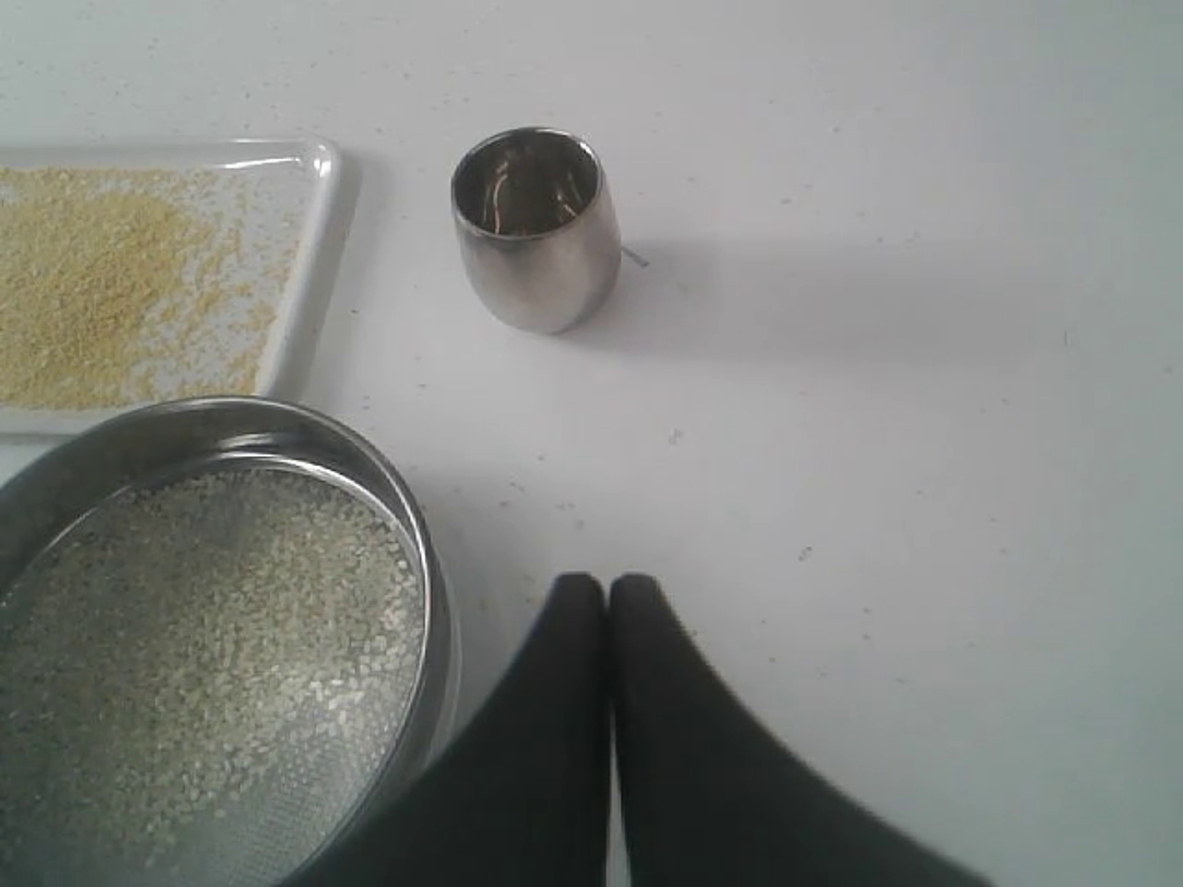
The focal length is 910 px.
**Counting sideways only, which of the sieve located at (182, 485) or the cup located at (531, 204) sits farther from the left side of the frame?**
the cup

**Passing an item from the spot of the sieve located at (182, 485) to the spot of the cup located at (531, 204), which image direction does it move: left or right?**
right

